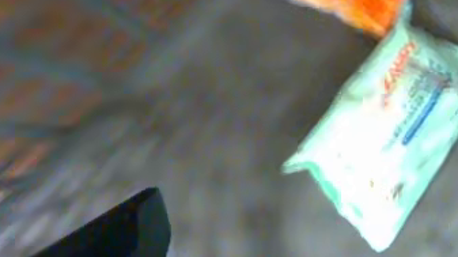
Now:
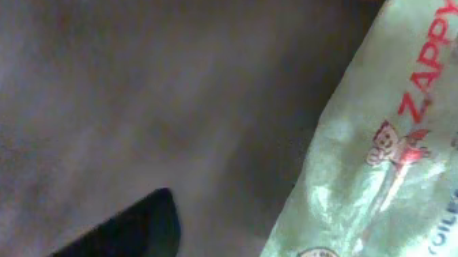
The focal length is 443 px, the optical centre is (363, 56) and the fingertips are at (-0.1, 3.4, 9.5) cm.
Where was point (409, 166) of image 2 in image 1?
[380, 110]
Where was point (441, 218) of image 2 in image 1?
[389, 138]
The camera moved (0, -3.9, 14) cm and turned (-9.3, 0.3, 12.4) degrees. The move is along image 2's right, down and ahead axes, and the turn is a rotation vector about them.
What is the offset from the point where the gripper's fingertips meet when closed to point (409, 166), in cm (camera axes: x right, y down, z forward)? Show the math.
Same point in image 1: (380, 110)
Lens distortion: small
Corrected for the turn = (380, 110) rotated by (9.3, -0.3, -12.4) degrees = (381, 34)
Disparity in y = 34 − 166 = -132 px
Pixels from centre = 34 − 56 = -22 px
Depth = (focal length × move down − pixels from centre × move ahead) ÷ disparity = (443 × (-3.9) − (-22) × 14) ÷ (-132) = (-1727.7 − (-308)) ÷ (-132) = -1419.7 ÷ (-132) = 10.8 cm
Right of the camera = (x − centre x) × depth ÷ focal length = (409 − 363) × 10.8 ÷ 443 = 1.1 cm
Down from the camera = (y − centre y) × depth ÷ focal length = (166 − 56) × 10.8 ÷ 443 = 2.7 cm
Offset = (right, down, depth) − fingertips = (1.1, 2.7, 10.8) − (-0.1, 3.4, 9.5) = (1.2, -0.7, 1.3) cm
Between the fingers? maybe
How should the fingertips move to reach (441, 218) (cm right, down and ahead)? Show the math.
Same point in image 1: (389, 138)
Lens distortion: small
Corrected for the turn = (389, 138) rotated by (9.3, -0.3, -12.4) degrees = (395, 59)
Disparity in y = 59 − 218 = -159 px
Pixels from centre = 59 − 56 = 3 px
Depth = (focal length × move down − pixels from centre × move ahead) ÷ disparity = (443 × (-3.9) − 3 × 14) ÷ (-159) = (-1727.7 − 42) ÷ (-159) = -1769.7 ÷ (-159) = 11.1 cm
Right of the camera = (x − centre x) × depth ÷ focal length = (441 − 363) × 11.1 ÷ 443 = 2.0 cm
Down from the camera = (y − centre y) × depth ÷ focal length = (218 − 56) × 11.1 ÷ 443 = 4.1 cm
Offset = (right, down, depth) − fingertips = (2.0, 4.1, 11.1) − (-0.1, 3.4, 9.5) = (2.1, 0.7, 1.6) cm
Between the fingers? maybe
